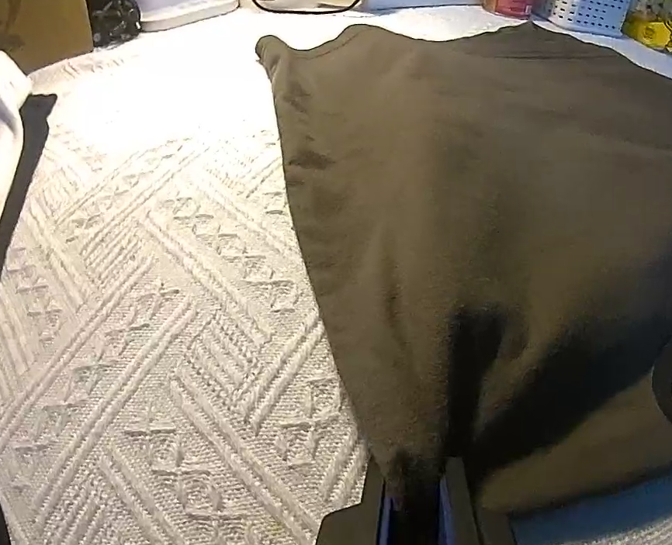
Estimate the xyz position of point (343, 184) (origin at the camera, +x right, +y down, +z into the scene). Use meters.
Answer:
(0.002, -0.037, 0.197)

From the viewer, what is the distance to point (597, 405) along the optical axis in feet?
0.416

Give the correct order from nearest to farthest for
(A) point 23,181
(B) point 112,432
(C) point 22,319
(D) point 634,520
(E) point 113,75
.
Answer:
(D) point 634,520 < (B) point 112,432 < (C) point 22,319 < (A) point 23,181 < (E) point 113,75

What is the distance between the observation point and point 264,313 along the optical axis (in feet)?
0.523

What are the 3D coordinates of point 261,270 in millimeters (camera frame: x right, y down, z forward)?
(-27, -1, 173)

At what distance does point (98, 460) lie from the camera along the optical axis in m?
0.122

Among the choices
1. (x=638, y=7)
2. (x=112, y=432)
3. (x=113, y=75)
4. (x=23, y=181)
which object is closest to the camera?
(x=112, y=432)

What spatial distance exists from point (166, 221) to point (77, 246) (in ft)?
0.135

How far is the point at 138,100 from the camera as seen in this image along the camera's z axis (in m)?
0.271

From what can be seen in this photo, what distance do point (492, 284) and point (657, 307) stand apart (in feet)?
0.236

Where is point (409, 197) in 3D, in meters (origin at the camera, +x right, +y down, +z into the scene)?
(0.027, -0.029, 0.179)

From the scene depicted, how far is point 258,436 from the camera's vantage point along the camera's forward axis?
0.425 feet

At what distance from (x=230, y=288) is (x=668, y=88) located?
15.19 inches

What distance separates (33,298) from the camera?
0.538ft

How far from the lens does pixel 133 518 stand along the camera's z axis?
11.1 centimetres

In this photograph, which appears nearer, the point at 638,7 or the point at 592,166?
the point at 592,166

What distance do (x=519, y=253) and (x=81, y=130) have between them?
0.817ft

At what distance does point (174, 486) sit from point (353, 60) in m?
0.257

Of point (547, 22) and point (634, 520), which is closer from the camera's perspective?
point (634, 520)

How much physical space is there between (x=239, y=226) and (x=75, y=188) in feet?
0.318

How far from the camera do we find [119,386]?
14.0 centimetres

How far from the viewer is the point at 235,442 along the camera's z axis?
0.128 metres

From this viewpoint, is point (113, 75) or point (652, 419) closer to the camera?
point (652, 419)
